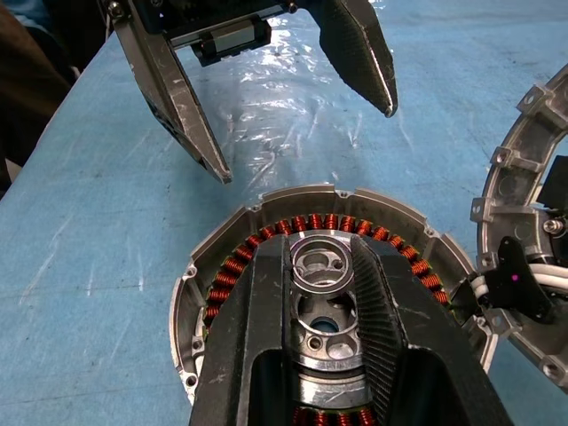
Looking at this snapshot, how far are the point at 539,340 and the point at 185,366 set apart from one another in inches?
3.63

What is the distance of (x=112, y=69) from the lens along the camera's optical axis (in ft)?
0.908

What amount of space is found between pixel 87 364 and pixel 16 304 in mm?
45

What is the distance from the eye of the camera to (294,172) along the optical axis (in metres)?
0.189

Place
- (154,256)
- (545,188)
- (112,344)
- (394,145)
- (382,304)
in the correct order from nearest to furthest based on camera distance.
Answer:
1. (382,304)
2. (545,188)
3. (112,344)
4. (154,256)
5. (394,145)

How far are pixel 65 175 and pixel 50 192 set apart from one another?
0.53 inches

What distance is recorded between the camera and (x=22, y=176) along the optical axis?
0.196m

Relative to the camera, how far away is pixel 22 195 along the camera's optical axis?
0.610 feet

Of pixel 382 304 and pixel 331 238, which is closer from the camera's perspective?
pixel 382 304

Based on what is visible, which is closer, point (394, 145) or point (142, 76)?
point (142, 76)

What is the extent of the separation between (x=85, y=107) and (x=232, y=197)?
0.474 ft

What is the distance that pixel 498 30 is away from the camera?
0.328 m

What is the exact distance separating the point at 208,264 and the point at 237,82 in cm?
17.9

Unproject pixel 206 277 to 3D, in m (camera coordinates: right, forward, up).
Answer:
(-0.025, 0.121, -0.022)

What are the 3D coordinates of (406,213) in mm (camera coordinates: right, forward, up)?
(45, 124, 0)

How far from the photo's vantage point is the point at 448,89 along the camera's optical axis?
251 millimetres

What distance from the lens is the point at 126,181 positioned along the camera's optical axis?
190mm

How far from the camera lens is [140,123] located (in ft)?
0.742

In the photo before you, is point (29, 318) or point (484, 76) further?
point (484, 76)

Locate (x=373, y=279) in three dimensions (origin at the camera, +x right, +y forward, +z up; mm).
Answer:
(21, 78, -14)

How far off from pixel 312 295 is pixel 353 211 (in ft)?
0.153

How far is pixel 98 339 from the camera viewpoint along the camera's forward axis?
0.132m

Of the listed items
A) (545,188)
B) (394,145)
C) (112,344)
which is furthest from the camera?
(394,145)
